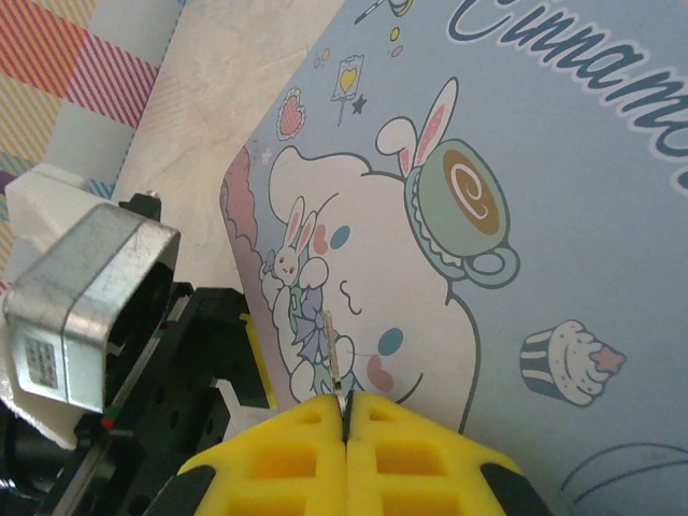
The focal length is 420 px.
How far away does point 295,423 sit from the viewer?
0.08 m

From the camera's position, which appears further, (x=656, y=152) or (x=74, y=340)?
(x=74, y=340)

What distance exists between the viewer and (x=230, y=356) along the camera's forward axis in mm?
179

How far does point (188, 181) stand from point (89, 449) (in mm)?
293

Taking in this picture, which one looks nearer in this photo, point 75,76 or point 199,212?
point 199,212

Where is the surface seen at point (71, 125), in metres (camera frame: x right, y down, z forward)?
(-0.346, -0.174, 0.541)

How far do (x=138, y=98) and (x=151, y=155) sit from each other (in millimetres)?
154

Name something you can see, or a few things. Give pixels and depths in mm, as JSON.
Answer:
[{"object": "key", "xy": [334, 366], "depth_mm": 106}]

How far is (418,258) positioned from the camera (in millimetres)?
98

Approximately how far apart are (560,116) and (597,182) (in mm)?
17

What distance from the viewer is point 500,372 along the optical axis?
0.08 meters

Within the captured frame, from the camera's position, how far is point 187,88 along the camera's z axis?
43.7cm

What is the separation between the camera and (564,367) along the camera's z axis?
0.234 feet

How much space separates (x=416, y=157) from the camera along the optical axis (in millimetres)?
104

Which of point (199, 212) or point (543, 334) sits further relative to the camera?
point (199, 212)

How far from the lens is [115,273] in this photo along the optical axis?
0.10 meters

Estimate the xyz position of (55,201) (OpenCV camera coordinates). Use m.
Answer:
(-0.076, -0.015, 0.111)

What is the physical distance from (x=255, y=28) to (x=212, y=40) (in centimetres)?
8.4
